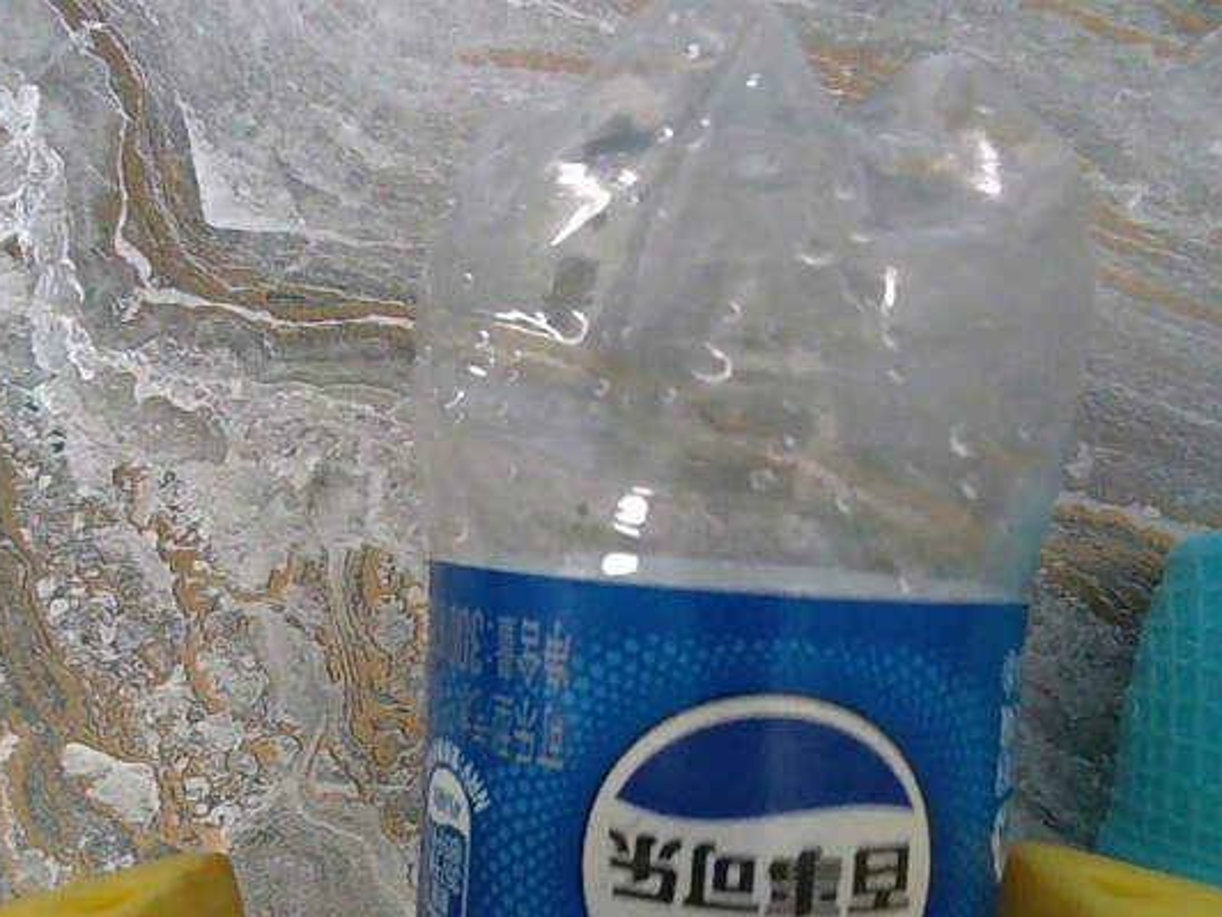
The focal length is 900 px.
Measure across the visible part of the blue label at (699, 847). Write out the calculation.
Real size ≈ 4.7 cm
Edge pixels: (426, 828), (999, 868)
Apparent size = √((999 − 426)² + (868 − 828)²) = 574 px
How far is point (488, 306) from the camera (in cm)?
13.0
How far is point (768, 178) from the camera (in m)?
0.13
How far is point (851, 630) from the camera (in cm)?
6.6
